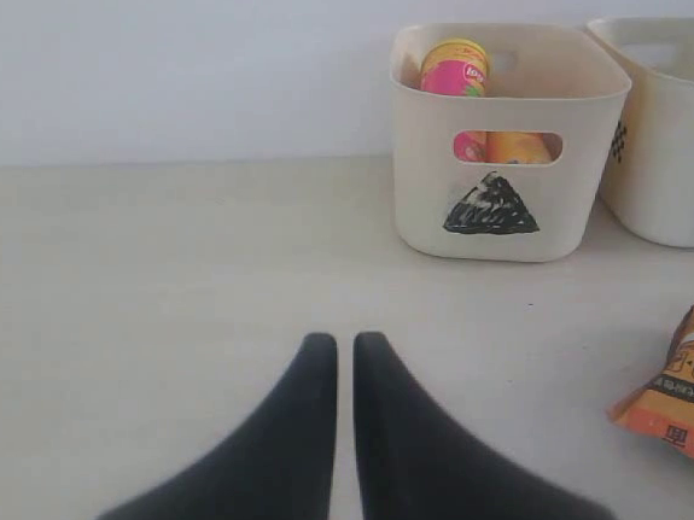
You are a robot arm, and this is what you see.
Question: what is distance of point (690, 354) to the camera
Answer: About 341 millimeters.

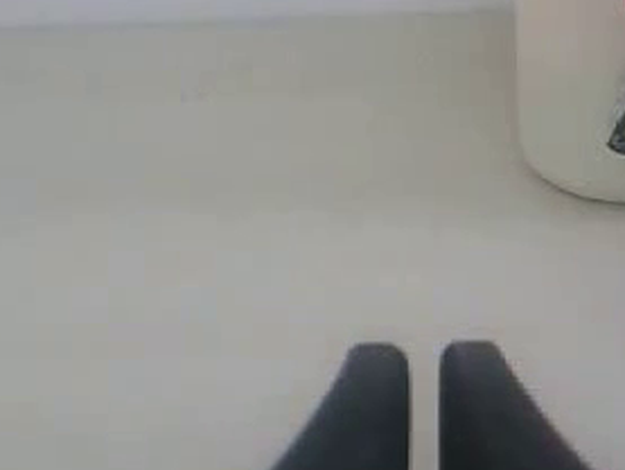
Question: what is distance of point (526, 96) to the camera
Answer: About 490 millimeters.

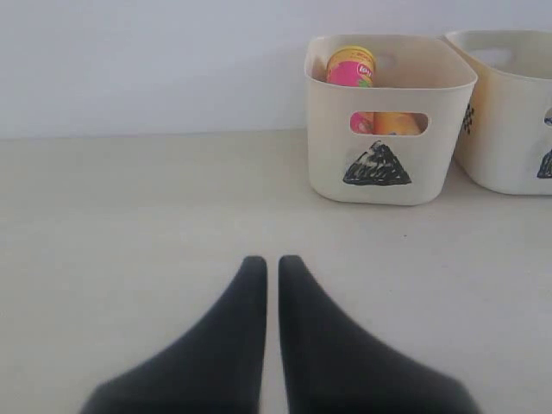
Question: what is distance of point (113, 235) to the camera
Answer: About 464 millimeters.

